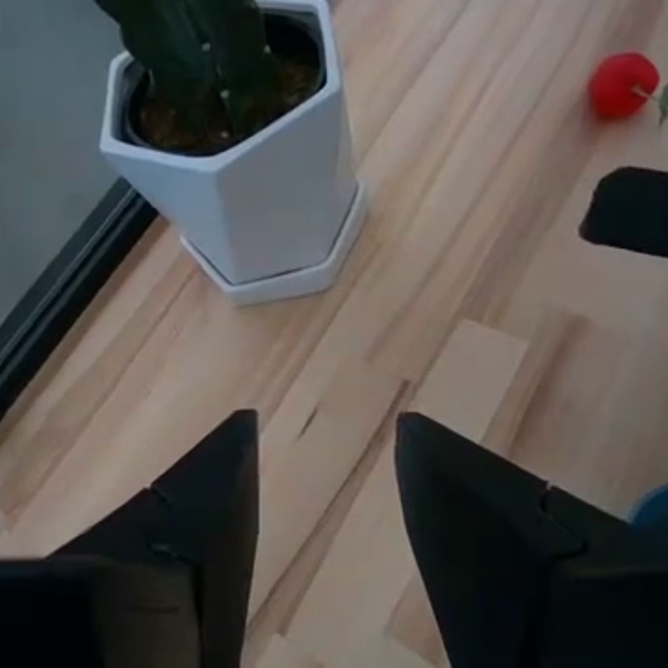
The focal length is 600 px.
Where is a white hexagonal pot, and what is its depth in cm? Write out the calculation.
Pixel: (262, 201)
Edges: (125, 177), (349, 135)
Apparent size = √((349 - 125)² + (177 - 135)²) = 228 px
Physical size ≈ 12.3 cm
Depth = focal length · physical size / apparent size = 600 · 12.3 / 228 = 32.4 cm
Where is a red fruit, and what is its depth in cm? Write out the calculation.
Pixel: (626, 77)
Edges: (599, 64), (641, 106)
Apparent size = √((641 - 599)² + (106 - 64)²) = 59 px
Physical size ≈ 3.8 cm
Depth = focal length · physical size / apparent size = 600 · 3.8 / 59 = 38.6 cm
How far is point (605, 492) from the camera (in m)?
0.293
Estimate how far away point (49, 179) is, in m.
1.908
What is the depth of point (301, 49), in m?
0.333
